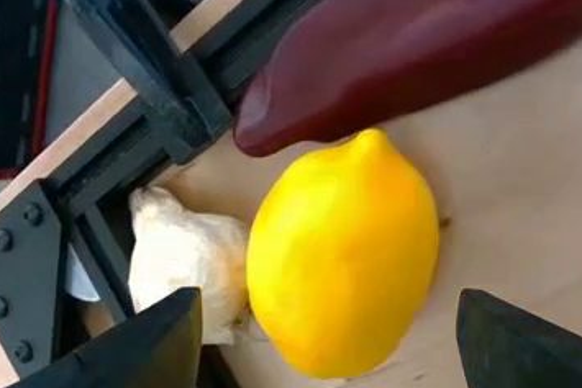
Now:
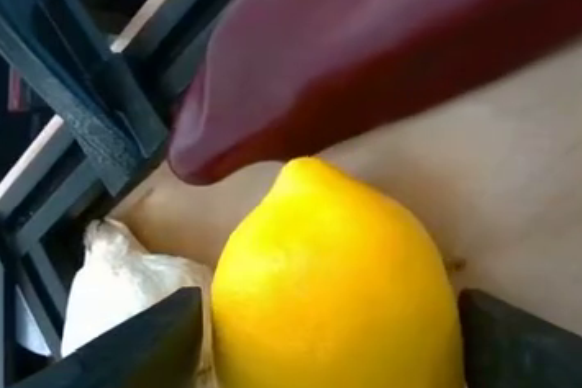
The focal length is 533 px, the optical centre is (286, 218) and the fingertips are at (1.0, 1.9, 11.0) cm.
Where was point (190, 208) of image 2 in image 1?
[225, 180]
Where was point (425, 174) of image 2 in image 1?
[426, 153]
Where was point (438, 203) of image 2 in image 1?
[434, 176]
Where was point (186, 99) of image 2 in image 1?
[248, 90]
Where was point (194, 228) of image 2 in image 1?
[228, 195]
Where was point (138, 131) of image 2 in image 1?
[206, 114]
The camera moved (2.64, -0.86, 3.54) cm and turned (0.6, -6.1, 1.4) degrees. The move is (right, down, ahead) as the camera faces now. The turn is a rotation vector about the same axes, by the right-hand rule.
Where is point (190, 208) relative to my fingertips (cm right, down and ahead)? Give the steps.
Same point in image 1: (225, 180)
Lens distortion: small
With the camera's turn undone = (225, 180) rotated by (-0.6, 6.1, -1.4) degrees = (281, 187)
Shift in x = 281 - 190 = 91 px
Pixels from centre = 281 - 286 = -5 px
Depth = (focal length × move right - pixels from centre × move ahead) / shift = (533 × 2.64 - (-5) × 3.54) / 91 = (1407.12 - (-17.7)) / 91 = 1424.82 / 91 = 15.7 cm
Right of the camera = (x - centre x) × depth / focal length = (190 - 286) × 15.7 / 533 = -2.8 cm
Down from the camera = (y - centre y) × depth / focal length = (208 - 218) × 15.7 / 533 = -0.3 cm
From the fingertips = (right, down, depth) - fingertips = (-2.8, -0.3, 15.7) - (1.0, 1.9, 11.0) = (-3.8, -2.2, 4.7) cm
If I closed now, would that point be between the fingertips? no
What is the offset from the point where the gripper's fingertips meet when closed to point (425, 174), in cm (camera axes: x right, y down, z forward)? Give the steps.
Same point in image 1: (426, 153)
Lens distortion: small
With the camera's turn undone = (426, 153) rotated by (-0.6, 6.1, -1.4) degrees = (487, 152)
Shift in x = 487 - 425 = 62 px
Pixels from centre = 487 - 286 = 201 px
Depth = (focal length × move right - pixels from centre × move ahead) / shift = (533 × 2.64 - 201 × 3.54) / 62 = (1407.12 - 711.54) / 62 = 695.58 / 62 = 11.2 cm
Right of the camera = (x - centre x) × depth / focal length = (425 - 286) × 11.2 / 533 = 2.9 cm
Down from the camera = (y - centre y) × depth / focal length = (174 - 218) × 11.2 / 533 = -0.9 cm
From the fingertips = (right, down, depth) - fingertips = (2.9, -0.9, 11.2) - (1.0, 1.9, 11.0) = (1.9, -2.8, 0.2) cm
If I closed now, would that point be between the fingertips? no
